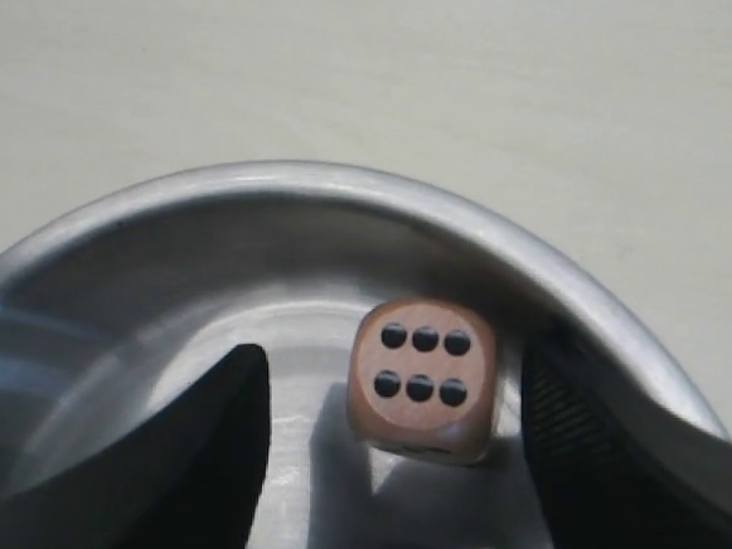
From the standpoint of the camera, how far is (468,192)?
16.8cm

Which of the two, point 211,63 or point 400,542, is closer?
point 400,542

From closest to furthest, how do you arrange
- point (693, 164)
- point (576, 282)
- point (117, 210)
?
1. point (576, 282)
2. point (117, 210)
3. point (693, 164)

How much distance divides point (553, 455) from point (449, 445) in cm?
2.2

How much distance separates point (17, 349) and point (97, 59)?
0.113m

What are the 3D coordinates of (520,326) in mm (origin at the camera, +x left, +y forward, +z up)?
(-30, 121, -10)

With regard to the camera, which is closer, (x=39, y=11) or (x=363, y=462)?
(x=363, y=462)

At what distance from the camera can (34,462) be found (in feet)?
0.499

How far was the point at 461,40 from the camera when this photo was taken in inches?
7.29

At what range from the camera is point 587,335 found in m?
0.102

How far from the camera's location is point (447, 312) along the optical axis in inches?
4.89

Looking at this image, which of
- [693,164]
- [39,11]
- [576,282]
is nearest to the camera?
[576,282]

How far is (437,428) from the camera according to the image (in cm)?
11.8

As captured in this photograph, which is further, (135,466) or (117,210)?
(117,210)

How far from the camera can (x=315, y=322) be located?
0.510 feet

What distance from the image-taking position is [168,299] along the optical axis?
15.1 cm

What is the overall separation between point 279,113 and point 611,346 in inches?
4.93

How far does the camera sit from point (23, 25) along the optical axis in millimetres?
219

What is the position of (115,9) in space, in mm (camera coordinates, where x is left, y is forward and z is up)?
(87, 214, 92)

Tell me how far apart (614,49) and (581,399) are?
125 millimetres

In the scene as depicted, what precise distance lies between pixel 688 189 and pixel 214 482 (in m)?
0.135

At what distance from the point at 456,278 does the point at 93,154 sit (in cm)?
13.0

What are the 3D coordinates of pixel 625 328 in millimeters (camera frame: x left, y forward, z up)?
(-41, 99, -8)
